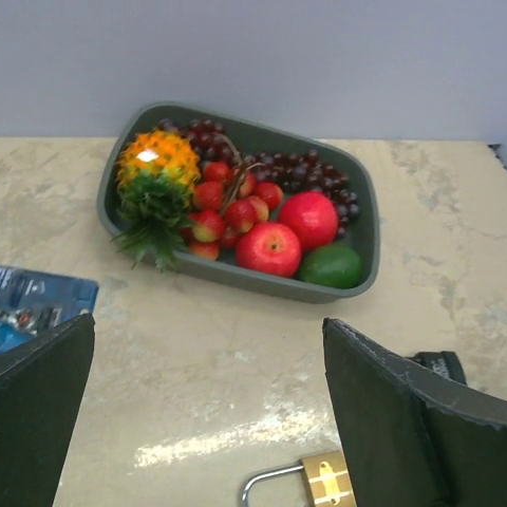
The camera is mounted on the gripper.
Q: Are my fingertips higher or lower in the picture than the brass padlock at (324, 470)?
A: higher
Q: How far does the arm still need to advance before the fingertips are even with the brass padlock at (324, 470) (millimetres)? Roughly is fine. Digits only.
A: 33
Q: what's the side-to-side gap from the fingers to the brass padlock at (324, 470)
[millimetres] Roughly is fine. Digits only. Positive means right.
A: +104
